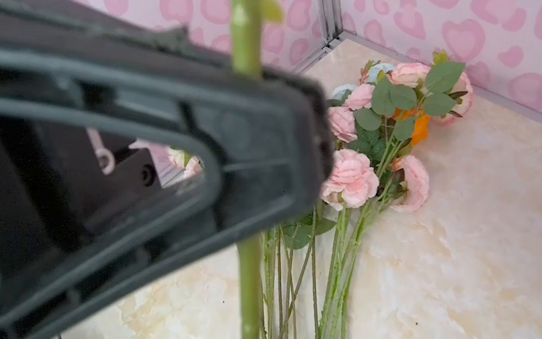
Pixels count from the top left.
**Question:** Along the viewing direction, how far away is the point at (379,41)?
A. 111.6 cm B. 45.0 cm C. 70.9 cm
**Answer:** C

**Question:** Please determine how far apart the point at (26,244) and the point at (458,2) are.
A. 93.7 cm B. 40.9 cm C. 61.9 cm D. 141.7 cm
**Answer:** C

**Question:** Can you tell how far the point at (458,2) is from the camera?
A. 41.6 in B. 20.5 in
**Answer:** B

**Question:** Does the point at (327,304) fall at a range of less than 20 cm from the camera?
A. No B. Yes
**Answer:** A

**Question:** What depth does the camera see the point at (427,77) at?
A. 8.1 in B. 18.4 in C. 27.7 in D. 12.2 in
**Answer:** B

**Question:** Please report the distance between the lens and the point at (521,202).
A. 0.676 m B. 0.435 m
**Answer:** B

